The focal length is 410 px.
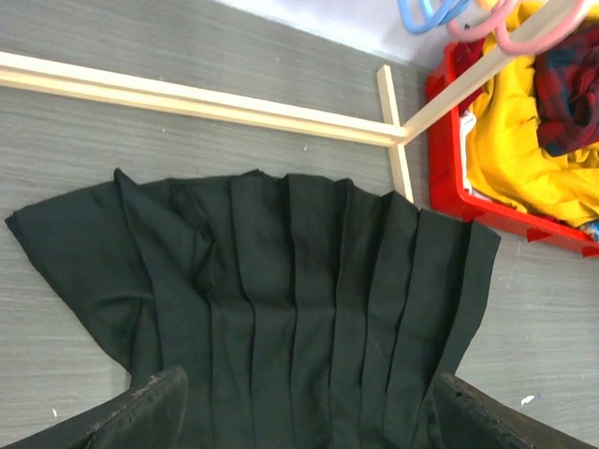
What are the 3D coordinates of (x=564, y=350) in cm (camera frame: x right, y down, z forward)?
(44.6, 21.2, 65.6)

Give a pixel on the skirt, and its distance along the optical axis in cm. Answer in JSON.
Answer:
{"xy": [293, 309], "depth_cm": 44.2}

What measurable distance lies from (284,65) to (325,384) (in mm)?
381

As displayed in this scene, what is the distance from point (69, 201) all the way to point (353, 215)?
303 mm

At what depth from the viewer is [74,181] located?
1.314 feet

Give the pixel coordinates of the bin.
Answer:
(443, 140)

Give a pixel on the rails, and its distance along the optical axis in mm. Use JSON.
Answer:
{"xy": [153, 89], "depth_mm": 426}

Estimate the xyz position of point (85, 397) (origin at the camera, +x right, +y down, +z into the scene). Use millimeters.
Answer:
(-200, 162, 382)

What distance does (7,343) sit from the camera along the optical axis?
14.35 inches

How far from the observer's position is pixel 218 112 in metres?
0.460

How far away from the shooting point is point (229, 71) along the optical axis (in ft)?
1.573

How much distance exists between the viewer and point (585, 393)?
664mm

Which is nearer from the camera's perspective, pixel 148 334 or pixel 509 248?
pixel 148 334

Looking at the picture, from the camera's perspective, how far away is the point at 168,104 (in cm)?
44.1

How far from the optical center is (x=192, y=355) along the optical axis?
0.401m

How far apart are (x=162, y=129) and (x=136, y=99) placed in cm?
3.9

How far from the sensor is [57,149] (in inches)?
15.68

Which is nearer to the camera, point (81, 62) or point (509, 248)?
point (81, 62)

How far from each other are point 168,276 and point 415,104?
42.1 cm
